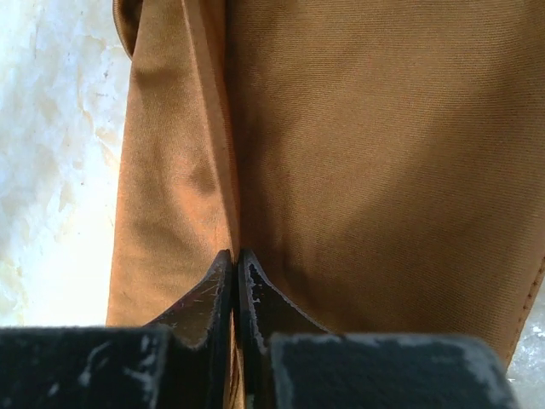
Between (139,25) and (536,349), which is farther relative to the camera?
(139,25)

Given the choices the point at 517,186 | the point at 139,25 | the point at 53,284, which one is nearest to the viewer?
the point at 517,186

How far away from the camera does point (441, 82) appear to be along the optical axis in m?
0.113

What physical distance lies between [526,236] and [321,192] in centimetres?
6.1

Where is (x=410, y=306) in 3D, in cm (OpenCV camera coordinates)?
(4.5, 3.3, 12.2)

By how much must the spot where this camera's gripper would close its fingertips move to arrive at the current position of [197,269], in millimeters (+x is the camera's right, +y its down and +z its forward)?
(-18, 7, 9)

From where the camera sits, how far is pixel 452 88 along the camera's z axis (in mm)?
112

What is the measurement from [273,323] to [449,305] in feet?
0.221

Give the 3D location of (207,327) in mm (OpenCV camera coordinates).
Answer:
(-13, 25, 74)

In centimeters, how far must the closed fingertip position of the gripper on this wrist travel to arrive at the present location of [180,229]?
3.0

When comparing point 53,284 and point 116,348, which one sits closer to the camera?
point 116,348

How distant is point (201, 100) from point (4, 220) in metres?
0.190

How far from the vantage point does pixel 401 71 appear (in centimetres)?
11.8

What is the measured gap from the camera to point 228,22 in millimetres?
143

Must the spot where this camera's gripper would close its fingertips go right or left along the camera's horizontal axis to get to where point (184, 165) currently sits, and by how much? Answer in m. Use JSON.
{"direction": "left", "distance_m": 0.024}

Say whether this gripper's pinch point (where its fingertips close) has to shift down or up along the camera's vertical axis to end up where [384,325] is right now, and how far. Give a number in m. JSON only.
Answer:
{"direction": "down", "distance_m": 0.019}

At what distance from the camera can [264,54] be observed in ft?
0.454

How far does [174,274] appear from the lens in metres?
0.162

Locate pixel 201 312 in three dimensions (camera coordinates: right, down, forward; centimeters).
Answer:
(-1.7, 2.5, 8.4)

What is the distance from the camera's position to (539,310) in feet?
0.364

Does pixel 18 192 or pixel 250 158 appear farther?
pixel 18 192

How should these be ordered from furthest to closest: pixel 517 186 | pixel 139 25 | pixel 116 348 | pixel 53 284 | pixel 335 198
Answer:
pixel 53 284
pixel 139 25
pixel 335 198
pixel 517 186
pixel 116 348

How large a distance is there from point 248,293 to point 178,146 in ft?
0.274

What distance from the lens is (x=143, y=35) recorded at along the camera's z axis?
15.8cm

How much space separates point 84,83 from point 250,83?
0.110 meters

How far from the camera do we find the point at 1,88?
23.2 cm

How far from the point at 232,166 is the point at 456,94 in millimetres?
79
